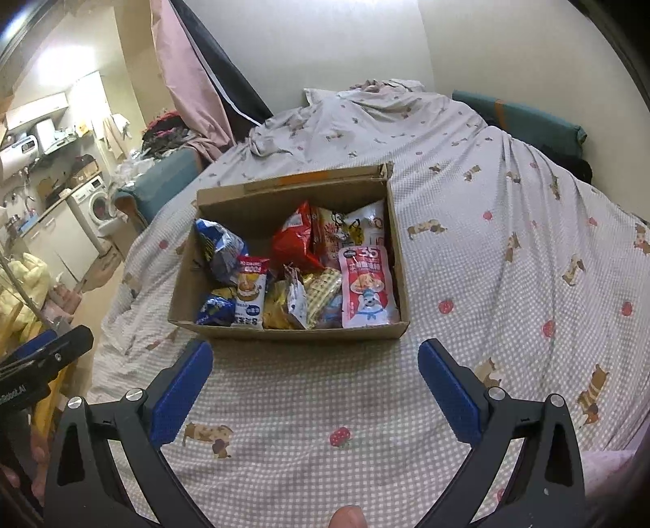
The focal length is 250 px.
**Find the checked bedspread and give the pixel.**
[366, 406]

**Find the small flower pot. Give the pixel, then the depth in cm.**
I don't see the small flower pot anywhere in the frame.

